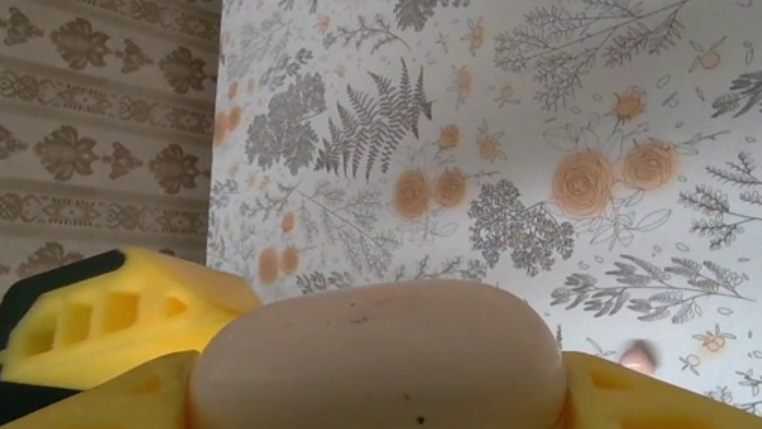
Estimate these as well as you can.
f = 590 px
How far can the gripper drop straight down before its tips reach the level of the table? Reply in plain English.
The tool tip's height over the table is 10.5 inches.
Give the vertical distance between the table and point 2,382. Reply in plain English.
Point 2,382 is 11.9 inches above the table.
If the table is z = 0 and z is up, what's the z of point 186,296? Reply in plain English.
Point 186,296 is 10.9 inches above the table.
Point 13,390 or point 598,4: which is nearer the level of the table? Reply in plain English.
The one that's lower is point 598,4.
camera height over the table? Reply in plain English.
The lens's height over the table is 13.1 inches.
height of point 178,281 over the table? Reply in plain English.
Relative to the table, the height of point 178,281 is 10.9 inches.
